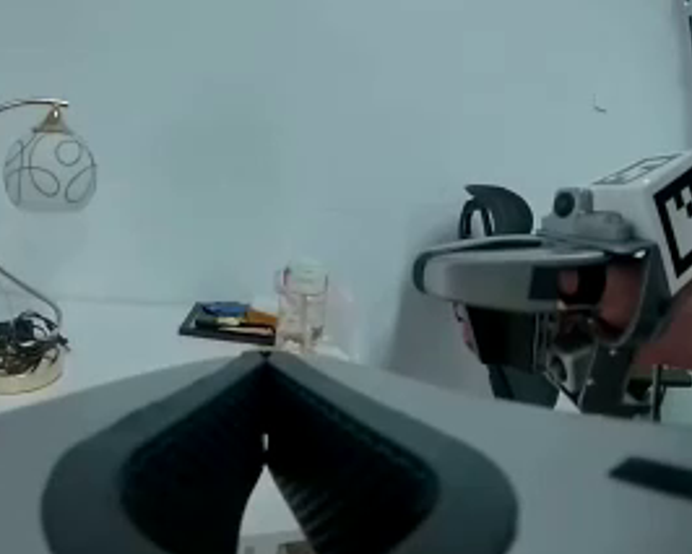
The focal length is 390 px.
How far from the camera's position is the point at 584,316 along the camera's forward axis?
0.255m

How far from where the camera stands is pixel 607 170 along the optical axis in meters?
1.342

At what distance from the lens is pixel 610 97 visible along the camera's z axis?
1275mm

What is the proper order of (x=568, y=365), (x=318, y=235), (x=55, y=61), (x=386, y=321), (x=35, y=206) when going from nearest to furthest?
(x=568, y=365)
(x=35, y=206)
(x=55, y=61)
(x=318, y=235)
(x=386, y=321)

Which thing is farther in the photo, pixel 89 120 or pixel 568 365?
pixel 89 120

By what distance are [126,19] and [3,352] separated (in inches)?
27.01

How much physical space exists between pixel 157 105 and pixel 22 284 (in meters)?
0.494

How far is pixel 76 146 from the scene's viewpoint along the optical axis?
409 mm

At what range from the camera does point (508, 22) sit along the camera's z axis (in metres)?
1.004

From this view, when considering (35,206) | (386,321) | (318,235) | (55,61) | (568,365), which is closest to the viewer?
(568,365)

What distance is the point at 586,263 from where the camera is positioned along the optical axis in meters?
0.232

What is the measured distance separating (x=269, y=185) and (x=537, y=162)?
0.846m

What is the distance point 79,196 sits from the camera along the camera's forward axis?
1.418 feet

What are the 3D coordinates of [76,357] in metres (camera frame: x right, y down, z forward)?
(-0.416, 0.154, 0.552)

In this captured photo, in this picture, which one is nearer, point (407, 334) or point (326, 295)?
point (326, 295)

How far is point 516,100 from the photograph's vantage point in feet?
3.537

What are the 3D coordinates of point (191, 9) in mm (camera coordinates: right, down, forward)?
(-318, -566, 656)

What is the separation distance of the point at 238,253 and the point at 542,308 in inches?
28.32

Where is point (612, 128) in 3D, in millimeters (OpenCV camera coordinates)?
(1016, -477, 1313)

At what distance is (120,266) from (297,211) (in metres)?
0.416

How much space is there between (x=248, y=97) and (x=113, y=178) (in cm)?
34.7

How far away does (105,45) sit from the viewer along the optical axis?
23.96 inches

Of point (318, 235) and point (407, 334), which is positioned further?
point (407, 334)
